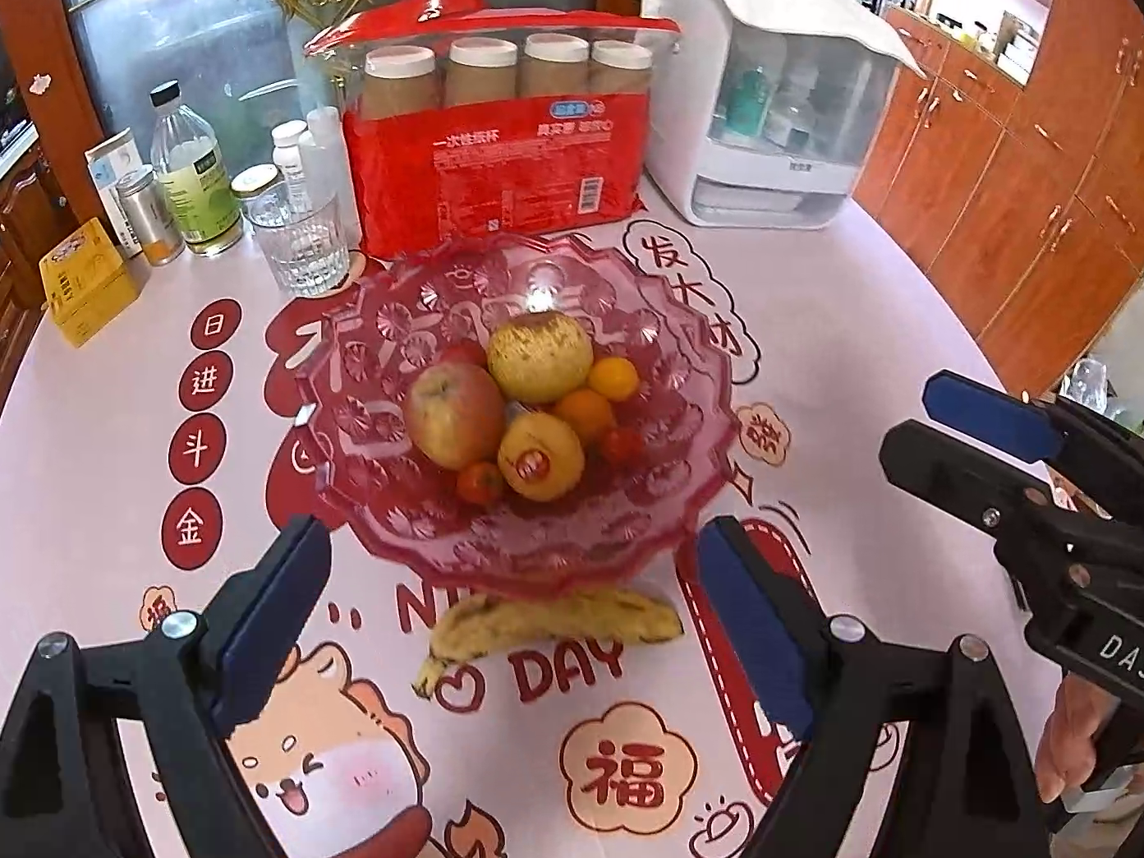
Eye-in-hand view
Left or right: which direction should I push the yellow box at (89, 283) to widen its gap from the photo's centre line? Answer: Left
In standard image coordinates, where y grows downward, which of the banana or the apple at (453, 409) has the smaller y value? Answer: The apple
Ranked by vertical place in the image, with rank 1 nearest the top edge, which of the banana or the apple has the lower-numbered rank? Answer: The apple
